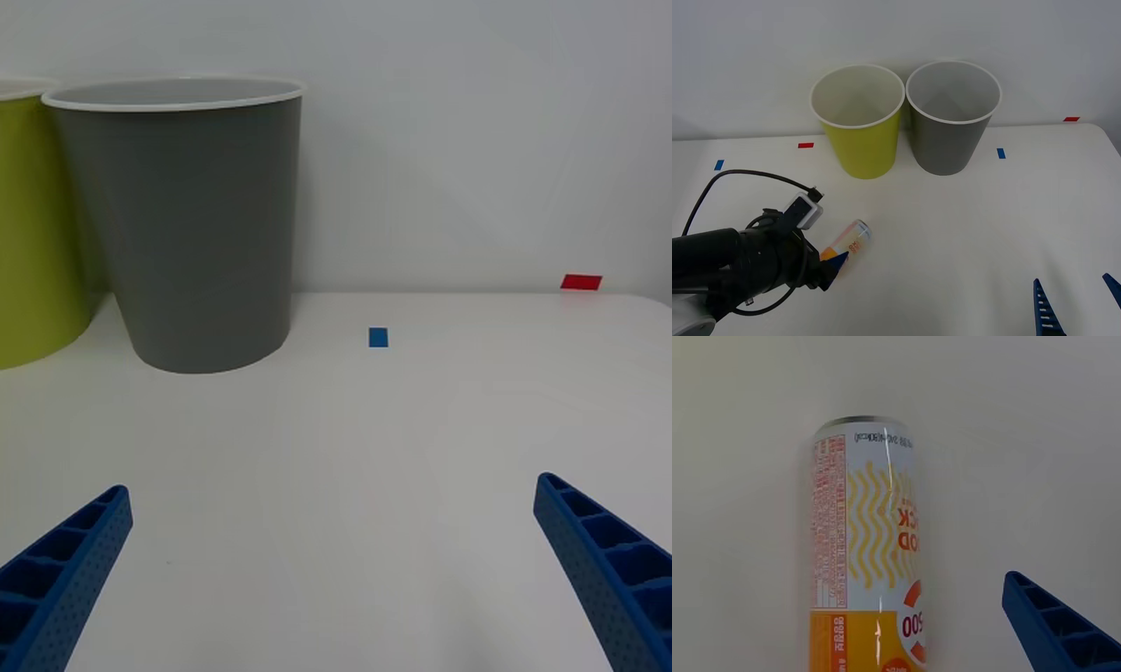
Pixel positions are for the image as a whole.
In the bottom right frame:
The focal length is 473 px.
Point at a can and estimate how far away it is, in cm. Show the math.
Position in the image: (868, 574)
Edge pixels: (811, 574), (922, 574)
Size in pixels = 922 − 811 = 111 px
Real size ≈ 4.9 cm
Depth = focal length × real size ÷ size in pixels = 473 × 4.9 ÷ 111 = 20.9 cm
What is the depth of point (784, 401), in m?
0.28
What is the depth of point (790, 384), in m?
0.29
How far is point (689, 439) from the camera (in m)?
0.28
